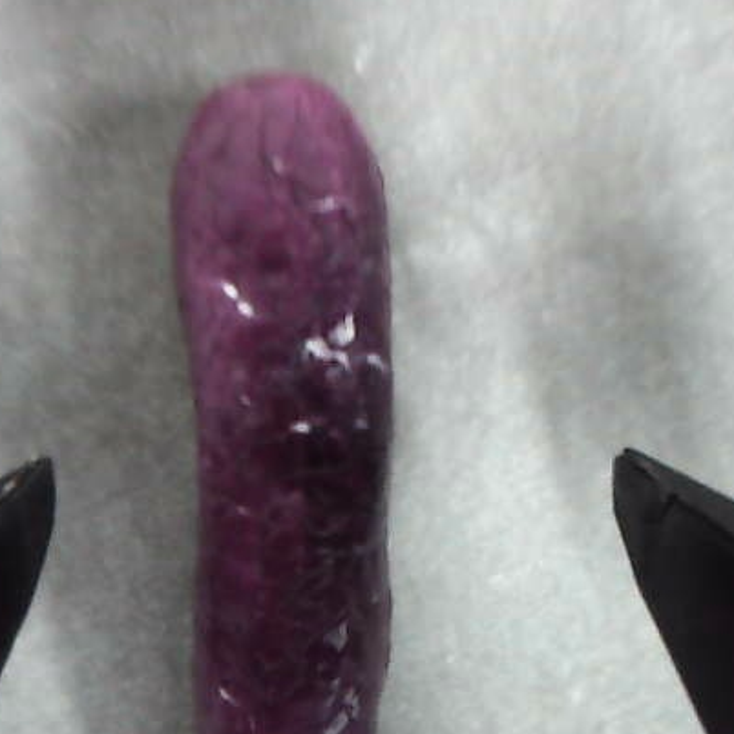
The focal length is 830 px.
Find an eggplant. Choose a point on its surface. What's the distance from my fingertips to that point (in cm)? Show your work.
Where the fingertips would meet: pixel (336, 480), depth ≈ 13.3 cm
Eggplant: pixel (289, 424), depth ≈ 13.5 cm
Ahead = object depth − fingertip depth = 13.5 − 13.3 = 0.2 cm
Right of the fingertips ≈ -0.8 cm
Down from the fingertips ≈ -0.9 cm
Distance = √(ahead² + right² + down²) = √(0.2² + (-0.8)² + (-0.9)²) = 1.2 cm
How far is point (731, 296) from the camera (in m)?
0.18
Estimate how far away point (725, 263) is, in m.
0.18
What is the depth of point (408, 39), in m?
0.19
